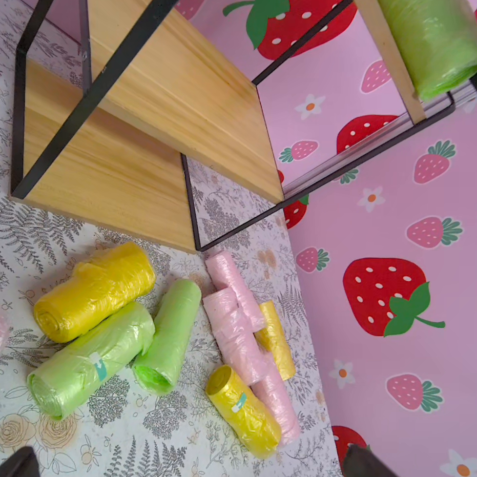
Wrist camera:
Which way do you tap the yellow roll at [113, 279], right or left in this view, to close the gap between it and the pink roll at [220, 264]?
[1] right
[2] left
[1]
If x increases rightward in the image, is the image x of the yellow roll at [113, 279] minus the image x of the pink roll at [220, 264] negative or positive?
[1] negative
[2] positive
[1]
